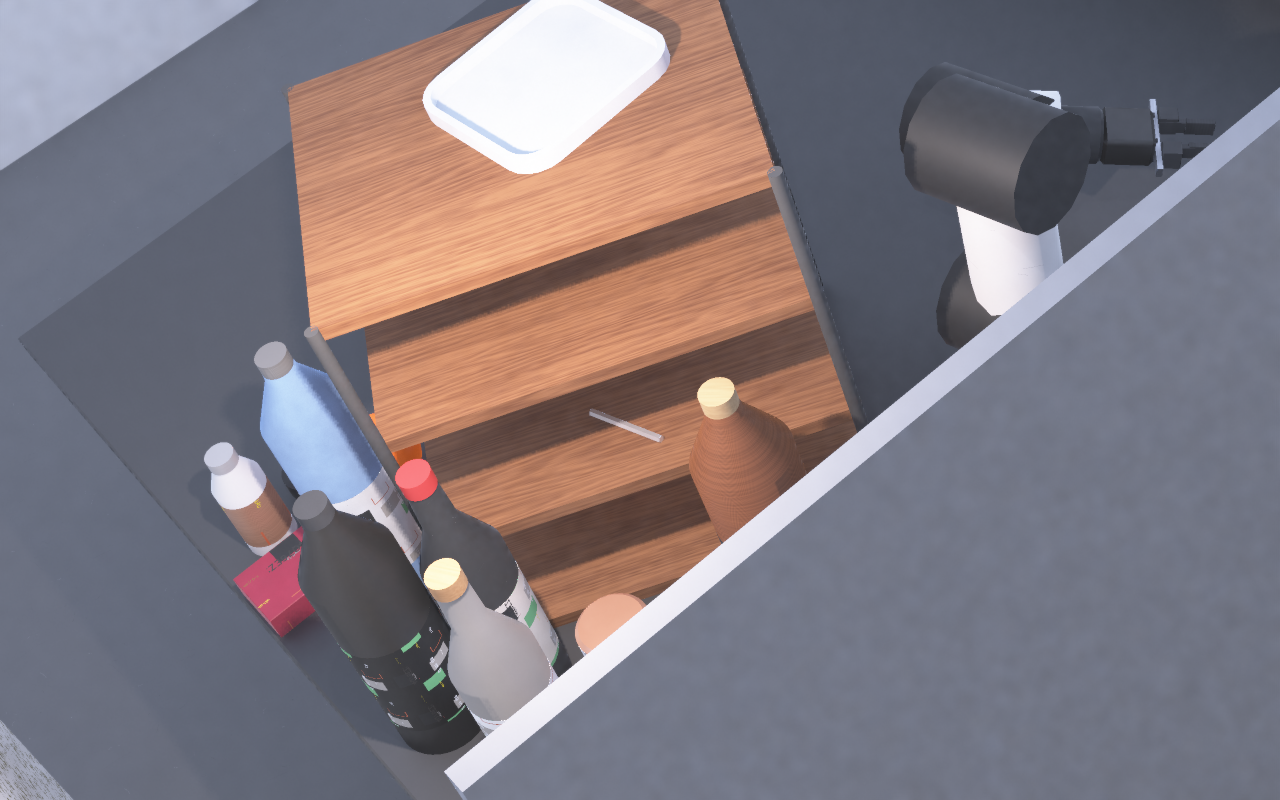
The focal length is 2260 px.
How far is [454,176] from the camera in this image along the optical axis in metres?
1.82

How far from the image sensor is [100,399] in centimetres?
245.2

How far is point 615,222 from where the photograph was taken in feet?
5.69

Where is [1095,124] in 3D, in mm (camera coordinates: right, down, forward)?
(420, -254, 2080)

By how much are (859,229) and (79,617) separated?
1587 mm

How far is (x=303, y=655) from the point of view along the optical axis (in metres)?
2.13

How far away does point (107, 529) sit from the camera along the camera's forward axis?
346.2 cm

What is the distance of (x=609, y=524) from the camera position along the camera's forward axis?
2.11 meters

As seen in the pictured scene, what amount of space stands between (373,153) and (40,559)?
1791 mm

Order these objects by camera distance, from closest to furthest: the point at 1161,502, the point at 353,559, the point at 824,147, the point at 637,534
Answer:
the point at 1161,502 < the point at 353,559 < the point at 637,534 < the point at 824,147

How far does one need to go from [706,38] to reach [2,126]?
2.58 m

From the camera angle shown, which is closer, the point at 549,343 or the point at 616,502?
the point at 549,343

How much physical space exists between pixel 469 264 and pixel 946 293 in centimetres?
44.6

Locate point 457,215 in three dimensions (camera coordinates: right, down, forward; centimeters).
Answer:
(-14.5, -14.7, 179.3)

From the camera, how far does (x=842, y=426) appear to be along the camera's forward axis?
2.10m

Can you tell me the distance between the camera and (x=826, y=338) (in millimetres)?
1849

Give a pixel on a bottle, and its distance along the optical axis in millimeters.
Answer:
(382, 622), 1867 millimeters

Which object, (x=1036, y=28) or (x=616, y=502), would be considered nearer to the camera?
(x=616, y=502)
